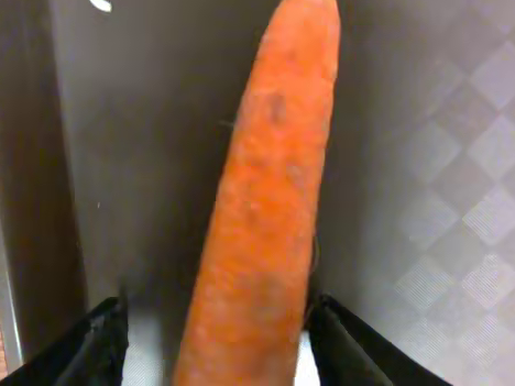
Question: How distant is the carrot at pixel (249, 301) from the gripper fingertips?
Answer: 2.8 cm

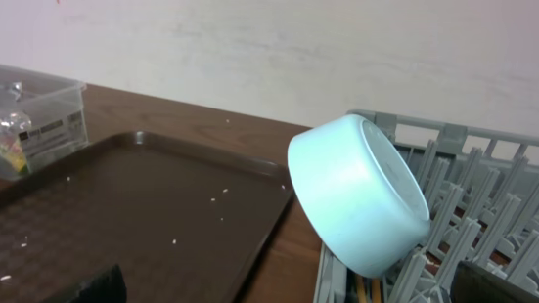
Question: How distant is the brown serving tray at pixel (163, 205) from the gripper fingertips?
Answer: 31.8 cm

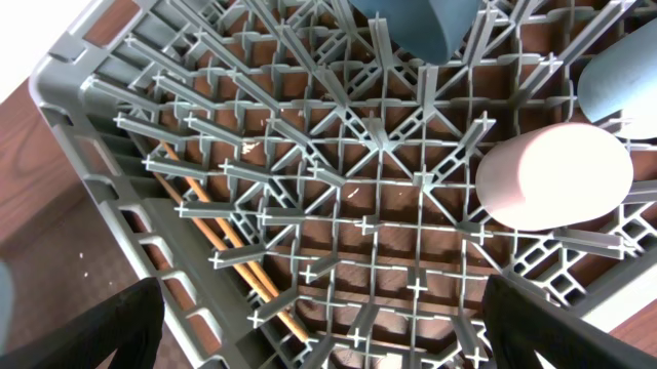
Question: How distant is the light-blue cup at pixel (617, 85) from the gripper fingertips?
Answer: 25.5 cm

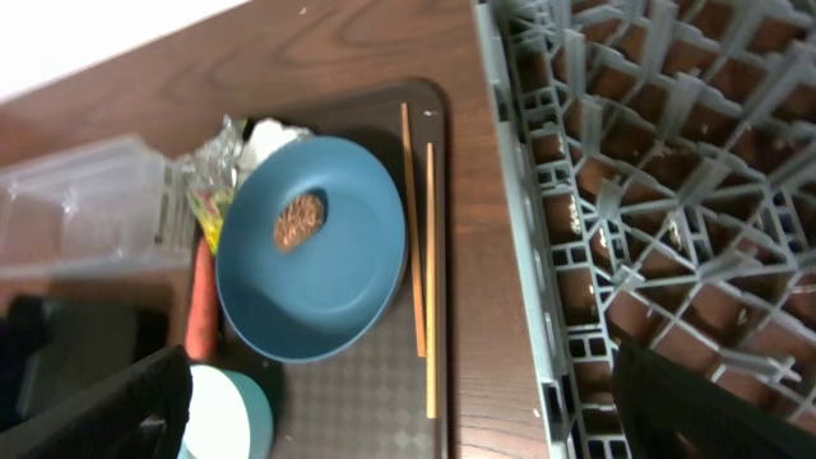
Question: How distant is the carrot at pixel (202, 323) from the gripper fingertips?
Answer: 39.6 cm

